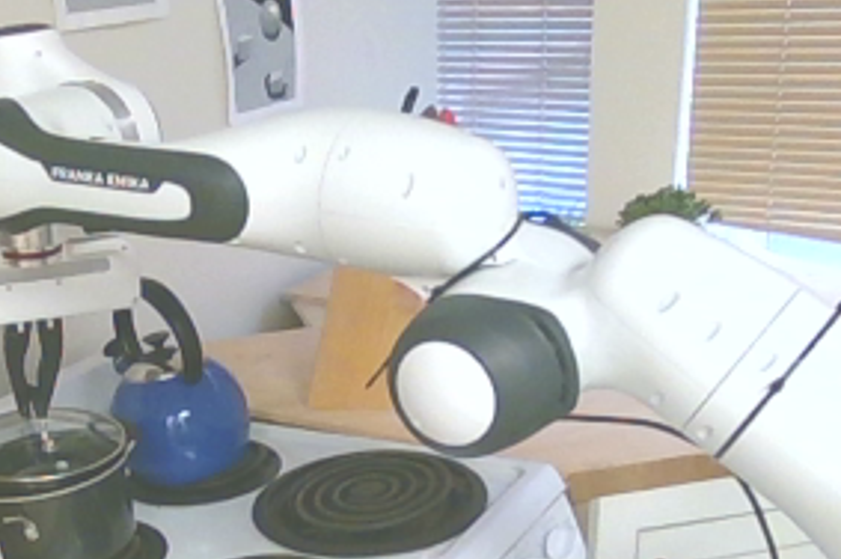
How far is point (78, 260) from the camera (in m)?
1.062
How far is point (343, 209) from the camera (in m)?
0.765
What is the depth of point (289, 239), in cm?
80.5
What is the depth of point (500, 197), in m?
0.741
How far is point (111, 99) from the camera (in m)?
0.918
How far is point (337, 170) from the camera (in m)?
0.763
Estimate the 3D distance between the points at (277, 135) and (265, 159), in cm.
1.9
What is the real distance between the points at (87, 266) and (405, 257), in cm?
39.5
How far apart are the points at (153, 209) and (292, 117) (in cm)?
11.3
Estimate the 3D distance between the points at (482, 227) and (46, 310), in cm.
47.0
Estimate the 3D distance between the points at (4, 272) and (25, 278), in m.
0.019
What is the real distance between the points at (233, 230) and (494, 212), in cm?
17.5
